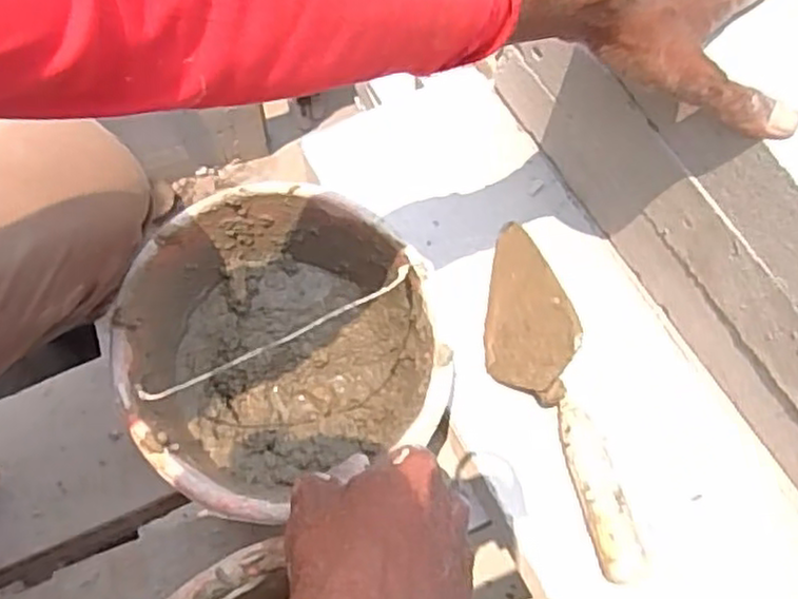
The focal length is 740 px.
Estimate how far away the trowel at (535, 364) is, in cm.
57.2
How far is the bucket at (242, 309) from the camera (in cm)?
59.6
